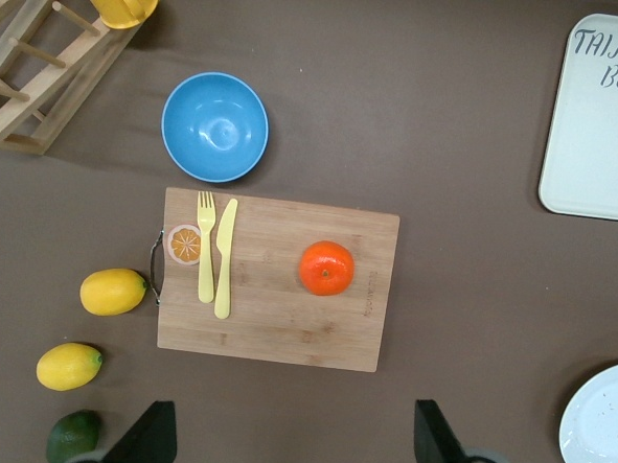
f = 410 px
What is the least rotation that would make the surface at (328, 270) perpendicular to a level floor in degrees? 88
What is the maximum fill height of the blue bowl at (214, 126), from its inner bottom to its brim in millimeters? 41
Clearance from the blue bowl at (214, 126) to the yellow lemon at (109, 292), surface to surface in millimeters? 158
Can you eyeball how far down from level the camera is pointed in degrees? 84
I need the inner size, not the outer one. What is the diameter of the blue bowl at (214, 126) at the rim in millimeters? 123
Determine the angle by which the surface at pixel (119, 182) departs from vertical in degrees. 90
